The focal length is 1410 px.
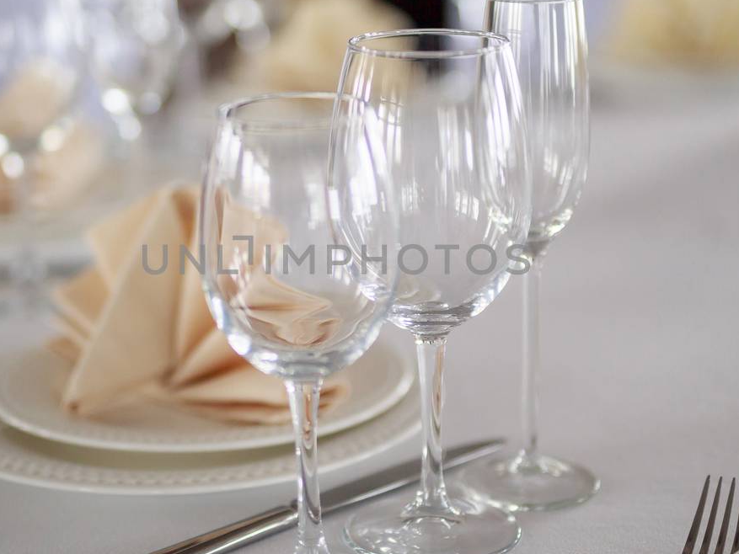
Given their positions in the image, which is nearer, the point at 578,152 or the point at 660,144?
the point at 578,152

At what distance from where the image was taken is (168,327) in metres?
1.02

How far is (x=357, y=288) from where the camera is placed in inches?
28.0

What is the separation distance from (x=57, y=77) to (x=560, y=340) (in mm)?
512

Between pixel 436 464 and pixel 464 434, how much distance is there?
0.57 feet

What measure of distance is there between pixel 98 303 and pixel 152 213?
0.27 feet

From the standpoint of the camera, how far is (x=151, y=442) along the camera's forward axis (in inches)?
35.7

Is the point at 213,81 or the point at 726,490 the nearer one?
the point at 726,490

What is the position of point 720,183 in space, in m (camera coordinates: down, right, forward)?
(-0.11, 0.43, 1.73)

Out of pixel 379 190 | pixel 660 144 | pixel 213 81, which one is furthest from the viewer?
pixel 213 81

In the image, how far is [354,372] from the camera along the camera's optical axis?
3.47 feet

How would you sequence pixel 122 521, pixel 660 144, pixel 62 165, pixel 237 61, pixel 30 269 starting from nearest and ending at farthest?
pixel 122 521 → pixel 30 269 → pixel 62 165 → pixel 660 144 → pixel 237 61

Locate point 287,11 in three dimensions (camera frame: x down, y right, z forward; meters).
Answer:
(-0.52, -0.16, 2.74)

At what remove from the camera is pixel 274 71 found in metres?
1.95

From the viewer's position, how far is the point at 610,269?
1423mm

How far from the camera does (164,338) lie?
102 cm

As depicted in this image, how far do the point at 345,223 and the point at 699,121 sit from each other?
1.47 meters

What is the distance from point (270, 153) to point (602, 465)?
1.21 feet

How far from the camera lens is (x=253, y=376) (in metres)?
0.98

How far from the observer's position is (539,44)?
2.92ft

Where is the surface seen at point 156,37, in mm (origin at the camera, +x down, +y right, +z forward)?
(-260, -231, 1524)

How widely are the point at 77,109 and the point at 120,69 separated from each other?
0.14 m

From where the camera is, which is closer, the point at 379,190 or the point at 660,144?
the point at 379,190
